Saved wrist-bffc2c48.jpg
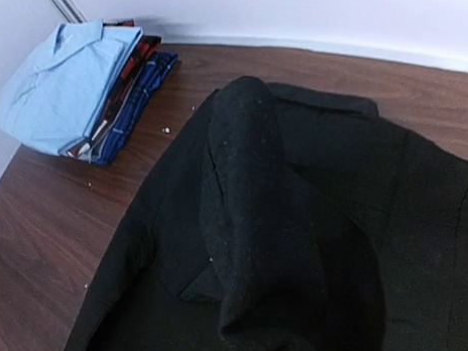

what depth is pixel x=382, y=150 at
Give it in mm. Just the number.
332
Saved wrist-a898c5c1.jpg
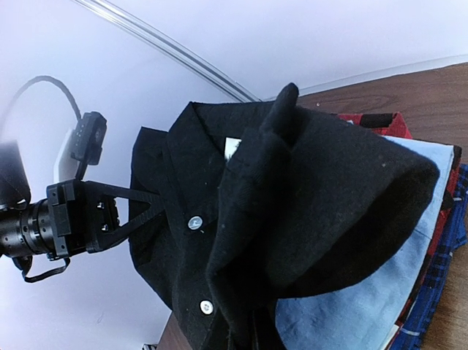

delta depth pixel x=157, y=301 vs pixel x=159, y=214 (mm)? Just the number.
322
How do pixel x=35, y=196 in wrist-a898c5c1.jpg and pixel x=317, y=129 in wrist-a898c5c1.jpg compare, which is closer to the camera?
pixel x=317, y=129 in wrist-a898c5c1.jpg
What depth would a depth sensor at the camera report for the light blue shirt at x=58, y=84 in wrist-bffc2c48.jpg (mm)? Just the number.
454
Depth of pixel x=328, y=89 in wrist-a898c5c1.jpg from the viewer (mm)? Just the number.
417
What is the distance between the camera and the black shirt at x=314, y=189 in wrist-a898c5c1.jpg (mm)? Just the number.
94
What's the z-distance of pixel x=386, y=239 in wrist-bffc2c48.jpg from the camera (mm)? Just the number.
294
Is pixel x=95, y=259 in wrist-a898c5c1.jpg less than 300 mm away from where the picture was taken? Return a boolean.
false
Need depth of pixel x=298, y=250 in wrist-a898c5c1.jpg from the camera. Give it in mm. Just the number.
92
